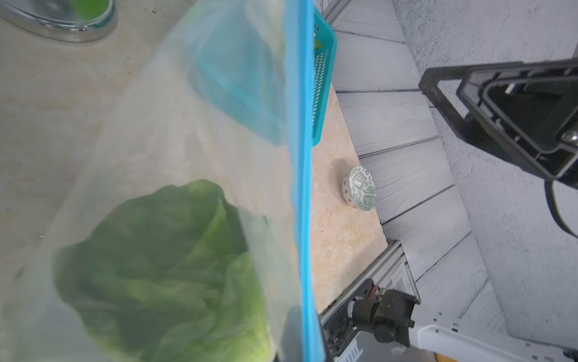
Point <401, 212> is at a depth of 65.9 cm.
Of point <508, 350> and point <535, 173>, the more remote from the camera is point <508, 350>.
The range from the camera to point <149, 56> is 36.0 cm.
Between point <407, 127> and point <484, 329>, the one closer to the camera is point <484, 329>.
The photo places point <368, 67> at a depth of 62.7 cm.
